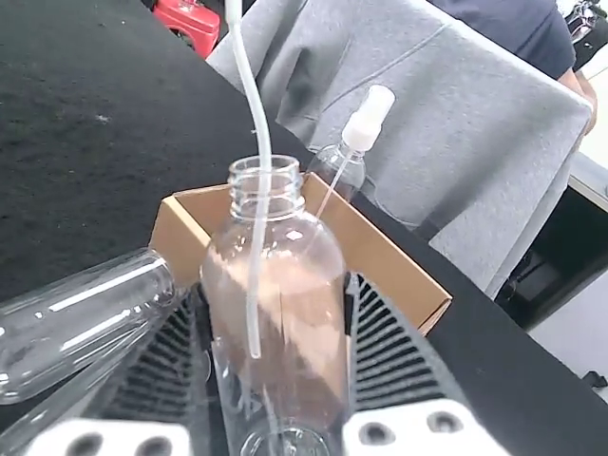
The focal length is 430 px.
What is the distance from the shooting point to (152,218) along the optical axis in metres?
0.312

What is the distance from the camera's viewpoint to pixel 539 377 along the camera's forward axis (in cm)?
38.3

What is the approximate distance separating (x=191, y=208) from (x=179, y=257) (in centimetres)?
4.2

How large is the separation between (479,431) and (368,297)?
0.152ft

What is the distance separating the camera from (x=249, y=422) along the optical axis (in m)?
0.120

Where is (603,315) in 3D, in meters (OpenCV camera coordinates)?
(0.957, 0.291, 1.354)

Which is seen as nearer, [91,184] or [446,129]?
[91,184]

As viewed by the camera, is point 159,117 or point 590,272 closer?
point 159,117

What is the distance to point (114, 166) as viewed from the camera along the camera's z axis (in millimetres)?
336

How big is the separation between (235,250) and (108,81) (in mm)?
387

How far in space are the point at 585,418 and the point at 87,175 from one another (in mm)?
452

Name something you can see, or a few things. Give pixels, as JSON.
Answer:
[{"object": "clear bottle", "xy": [286, 314]}]

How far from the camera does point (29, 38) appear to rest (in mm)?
419

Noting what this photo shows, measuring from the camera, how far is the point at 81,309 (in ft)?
0.658

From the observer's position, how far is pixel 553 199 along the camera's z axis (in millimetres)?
540

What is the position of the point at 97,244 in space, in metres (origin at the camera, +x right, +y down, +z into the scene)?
(-0.126, 0.013, 0.271)

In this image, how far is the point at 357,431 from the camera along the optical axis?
0.075 m

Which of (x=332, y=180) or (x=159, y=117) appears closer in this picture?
(x=332, y=180)
